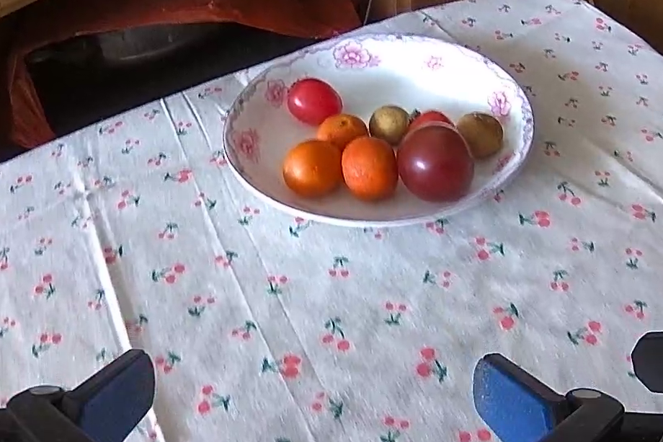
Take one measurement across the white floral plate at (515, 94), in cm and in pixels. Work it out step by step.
Physical size ≈ 17.6 cm
Edges: (223, 127), (533, 127)
Size in the image = 533 - 223 = 310 px
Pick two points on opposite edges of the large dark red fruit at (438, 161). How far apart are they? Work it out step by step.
Physical size ≈ 3.9 cm
Edges: (397, 165), (473, 159)
Size in the image = sqrt((473 - 397)^2 + (165 - 159)^2) = 76 px
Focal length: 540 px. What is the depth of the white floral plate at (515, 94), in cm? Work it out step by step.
Distance = focal length * physical size / size in the image = 540 * 17.6 / 310 = 30.7 cm
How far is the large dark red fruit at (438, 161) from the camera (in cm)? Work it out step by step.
Distance = focal length * physical size / size in the image = 540 * 3.9 / 76 = 27.7 cm
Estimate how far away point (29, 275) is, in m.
0.286
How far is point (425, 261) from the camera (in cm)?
26.6
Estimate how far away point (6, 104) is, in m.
0.421
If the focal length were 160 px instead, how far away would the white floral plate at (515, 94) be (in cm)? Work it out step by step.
Distance = focal length * physical size / size in the image = 160 * 17.6 / 310 = 9.1 cm
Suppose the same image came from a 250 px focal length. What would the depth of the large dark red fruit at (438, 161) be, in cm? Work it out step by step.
Distance = focal length * physical size / size in the image = 250 * 3.9 / 76 = 12.8 cm
